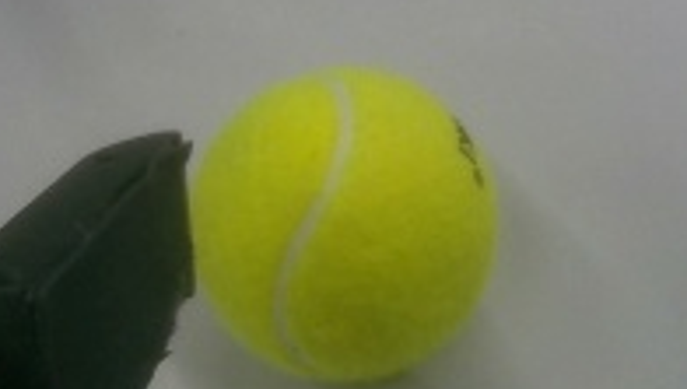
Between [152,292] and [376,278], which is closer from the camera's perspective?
[152,292]

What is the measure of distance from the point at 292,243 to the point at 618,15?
0.171 metres

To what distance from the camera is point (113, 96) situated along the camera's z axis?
0.251 meters

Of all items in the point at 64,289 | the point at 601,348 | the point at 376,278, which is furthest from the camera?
the point at 601,348

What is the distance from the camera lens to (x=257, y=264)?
0.148 m

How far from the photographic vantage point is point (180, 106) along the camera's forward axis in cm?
24.6

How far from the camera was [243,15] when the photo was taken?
0.270 meters

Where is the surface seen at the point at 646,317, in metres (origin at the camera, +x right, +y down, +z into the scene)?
(0.078, 0.031, 0.192)

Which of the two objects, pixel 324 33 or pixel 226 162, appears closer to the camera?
pixel 226 162

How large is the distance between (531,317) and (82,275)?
145mm

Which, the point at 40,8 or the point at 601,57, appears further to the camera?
the point at 40,8

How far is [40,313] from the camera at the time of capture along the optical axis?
0.064 metres

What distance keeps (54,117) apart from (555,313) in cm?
16.4

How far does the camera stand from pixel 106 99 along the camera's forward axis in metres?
0.250

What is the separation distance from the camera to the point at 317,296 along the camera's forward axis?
146mm

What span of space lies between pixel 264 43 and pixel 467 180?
13.1cm

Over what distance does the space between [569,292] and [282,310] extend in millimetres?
85

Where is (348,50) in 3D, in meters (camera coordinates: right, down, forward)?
(0.002, -0.049, 0.256)

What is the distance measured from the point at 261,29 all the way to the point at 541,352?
0.477 ft

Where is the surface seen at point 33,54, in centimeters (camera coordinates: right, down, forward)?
(-10.5, -4.8, 26.5)

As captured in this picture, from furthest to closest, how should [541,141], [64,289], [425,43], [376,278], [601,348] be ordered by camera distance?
[425,43], [541,141], [601,348], [376,278], [64,289]

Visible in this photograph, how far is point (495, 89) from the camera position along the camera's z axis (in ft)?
0.791

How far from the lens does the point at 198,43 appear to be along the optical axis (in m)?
0.263
